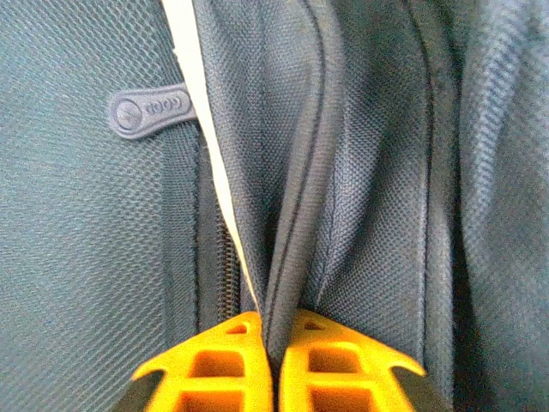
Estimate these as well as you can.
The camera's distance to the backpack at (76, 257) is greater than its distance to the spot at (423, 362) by 2.6cm.
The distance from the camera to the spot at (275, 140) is 8.4cm.
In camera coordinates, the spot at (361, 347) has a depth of 6.8cm.
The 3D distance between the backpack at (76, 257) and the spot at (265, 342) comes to 7.0cm.
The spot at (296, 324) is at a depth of 8.0cm.
